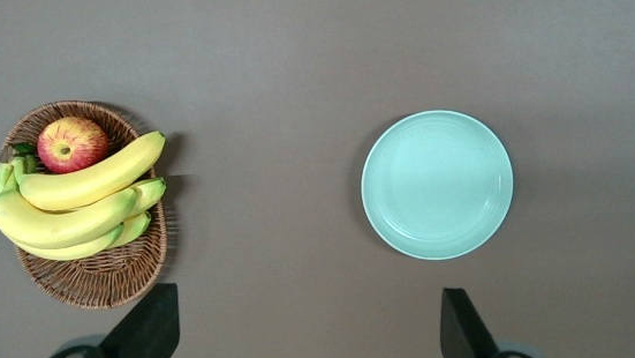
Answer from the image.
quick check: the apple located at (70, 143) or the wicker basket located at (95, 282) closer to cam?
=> apple
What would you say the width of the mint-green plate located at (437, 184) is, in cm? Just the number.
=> 20.0
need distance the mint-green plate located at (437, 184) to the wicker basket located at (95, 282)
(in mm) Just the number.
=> 489
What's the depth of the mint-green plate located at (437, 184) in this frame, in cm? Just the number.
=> 60.3
